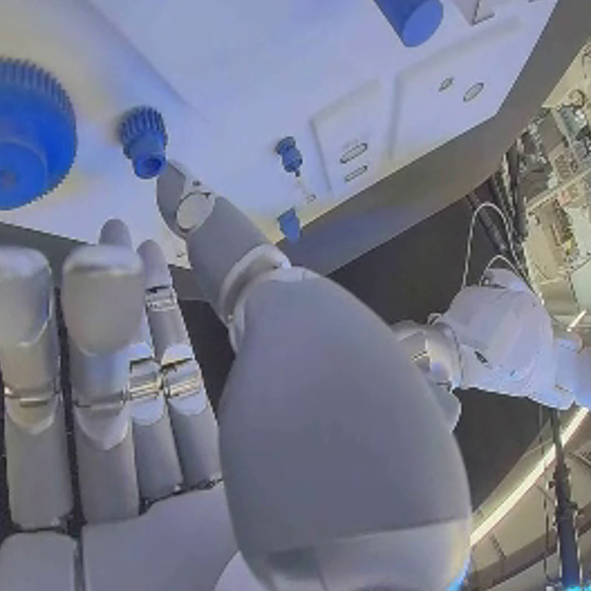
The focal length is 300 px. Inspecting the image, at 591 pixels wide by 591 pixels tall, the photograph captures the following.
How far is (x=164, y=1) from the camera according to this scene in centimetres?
7.2

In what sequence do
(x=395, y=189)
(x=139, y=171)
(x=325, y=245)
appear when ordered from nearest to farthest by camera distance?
(x=139, y=171)
(x=395, y=189)
(x=325, y=245)

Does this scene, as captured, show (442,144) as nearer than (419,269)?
Yes

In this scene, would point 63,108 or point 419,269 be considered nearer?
point 63,108

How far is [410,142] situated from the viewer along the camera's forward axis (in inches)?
10.70

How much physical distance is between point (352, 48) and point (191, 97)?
0.302ft

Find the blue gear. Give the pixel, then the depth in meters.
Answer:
[3,133], 0.064 meters

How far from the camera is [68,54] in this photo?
7.4 cm

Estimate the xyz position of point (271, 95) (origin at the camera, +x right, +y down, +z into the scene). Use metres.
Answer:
(-0.010, -0.088, 0.153)

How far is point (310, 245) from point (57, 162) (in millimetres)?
375

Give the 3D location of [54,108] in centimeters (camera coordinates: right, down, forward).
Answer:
(-8.3, -5.6, 7.7)

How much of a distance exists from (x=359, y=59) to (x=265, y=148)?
7.7 cm

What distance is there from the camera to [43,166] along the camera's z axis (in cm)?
8.3

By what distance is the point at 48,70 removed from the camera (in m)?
0.07

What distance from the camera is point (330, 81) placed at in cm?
16.3

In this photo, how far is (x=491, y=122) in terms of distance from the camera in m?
0.33

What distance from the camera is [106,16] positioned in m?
0.06

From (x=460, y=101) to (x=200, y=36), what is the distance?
0.24 metres
